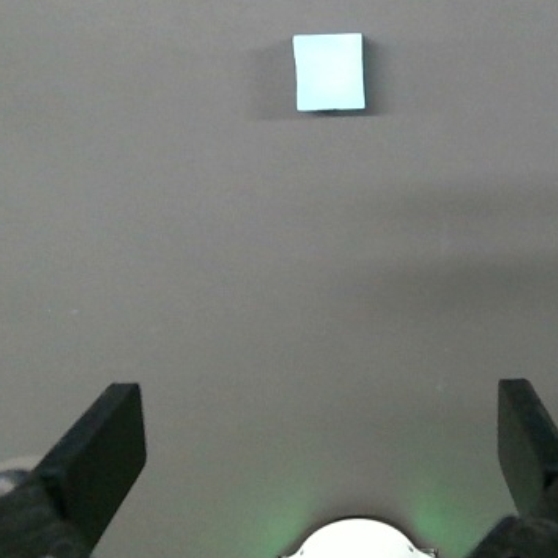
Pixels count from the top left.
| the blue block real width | 5.9cm |
